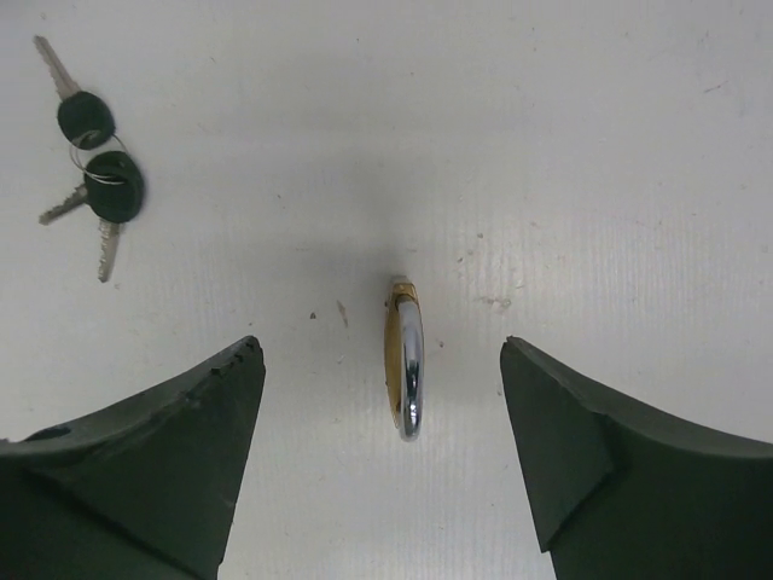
To make more packing room between the gripper and the thin blade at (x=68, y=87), which direction should the thin blade be pushed, as seen from the camera, left or right? Format: JSON Answer: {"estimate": "left"}
Judged from the camera's view, is the sentence 'the thin blade is not on the gripper's right' true or false? Format: JSON Answer: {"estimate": "true"}
If the camera panned right, would the slim silver key at (x=79, y=196)'s distance from the centre of the view grow? Format: JSON Answer: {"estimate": "yes"}
If a level laser beam moves upward across the image from its bottom, which of the thin blade or the slim silver key at (x=79, y=196) does it cross first? Format: JSON Answer: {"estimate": "the slim silver key"}
